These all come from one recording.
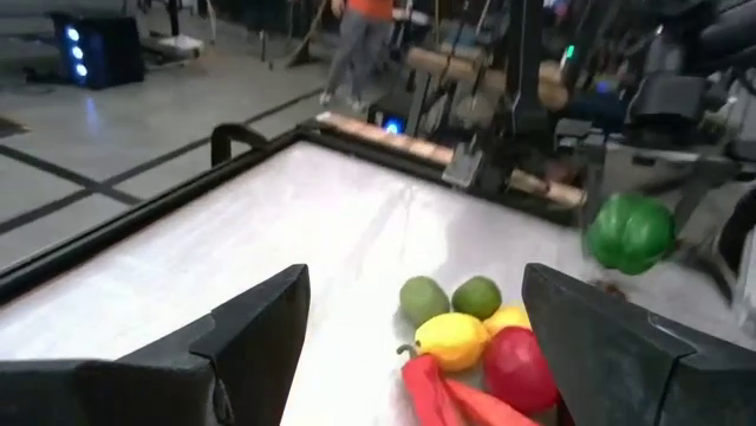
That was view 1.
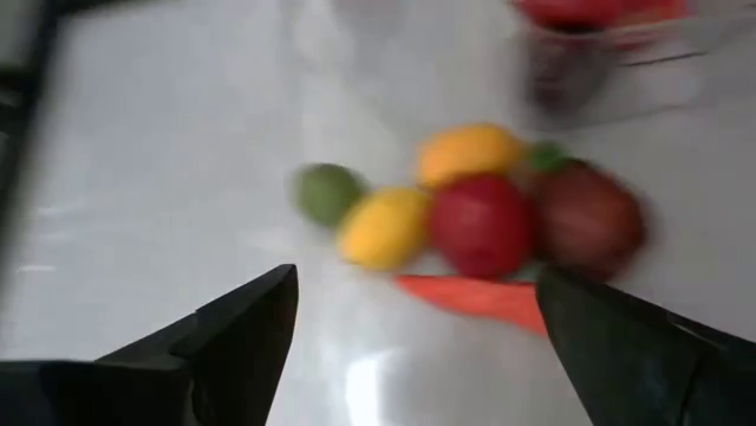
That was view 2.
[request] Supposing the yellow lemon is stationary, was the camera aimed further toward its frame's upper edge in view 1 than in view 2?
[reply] yes
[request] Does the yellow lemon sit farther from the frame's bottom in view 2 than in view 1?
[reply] yes
